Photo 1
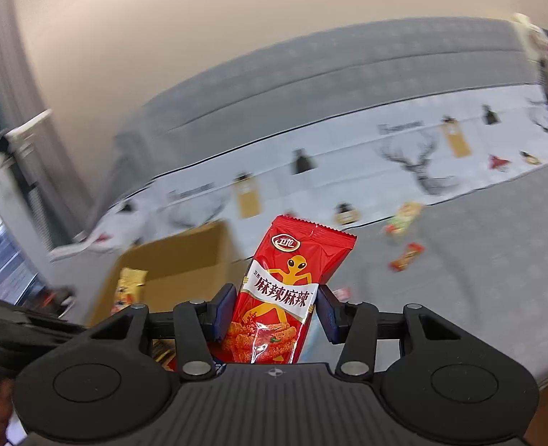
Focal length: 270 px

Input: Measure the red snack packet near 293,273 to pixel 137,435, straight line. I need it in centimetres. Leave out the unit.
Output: 12.3
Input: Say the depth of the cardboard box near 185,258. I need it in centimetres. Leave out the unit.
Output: 58.8
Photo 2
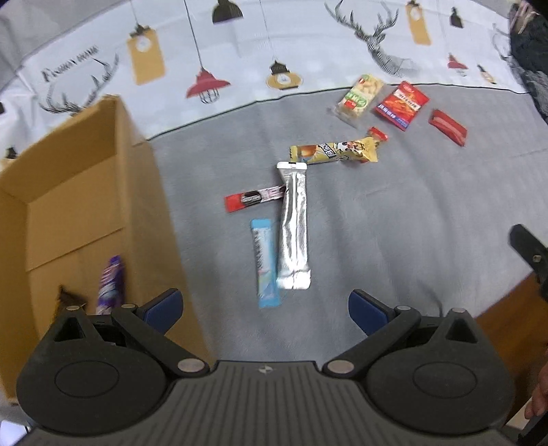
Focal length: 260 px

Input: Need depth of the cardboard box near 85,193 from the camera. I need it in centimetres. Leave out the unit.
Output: 31.9
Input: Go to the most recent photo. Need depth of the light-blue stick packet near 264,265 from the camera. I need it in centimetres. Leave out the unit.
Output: 30.5
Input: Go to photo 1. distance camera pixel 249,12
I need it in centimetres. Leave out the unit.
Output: 68.7
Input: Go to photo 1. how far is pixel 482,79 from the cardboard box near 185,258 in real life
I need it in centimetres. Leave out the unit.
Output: 101.5
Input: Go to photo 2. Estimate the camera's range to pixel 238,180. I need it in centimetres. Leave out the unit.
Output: 34.6
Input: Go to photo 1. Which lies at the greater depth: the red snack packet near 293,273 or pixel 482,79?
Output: pixel 482,79
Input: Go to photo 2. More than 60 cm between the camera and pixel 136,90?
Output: no
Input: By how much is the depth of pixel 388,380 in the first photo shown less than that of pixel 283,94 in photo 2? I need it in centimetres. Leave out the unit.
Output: 34.1
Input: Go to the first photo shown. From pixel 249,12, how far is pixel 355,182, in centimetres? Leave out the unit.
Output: 65.8
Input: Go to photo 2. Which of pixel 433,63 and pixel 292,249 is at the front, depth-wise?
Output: pixel 292,249
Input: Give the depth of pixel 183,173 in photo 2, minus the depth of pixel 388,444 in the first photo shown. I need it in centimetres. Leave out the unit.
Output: 32.3
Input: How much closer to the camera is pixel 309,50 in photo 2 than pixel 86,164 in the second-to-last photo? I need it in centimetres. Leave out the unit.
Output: 60.0
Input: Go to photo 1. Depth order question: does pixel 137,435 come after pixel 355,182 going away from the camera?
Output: no
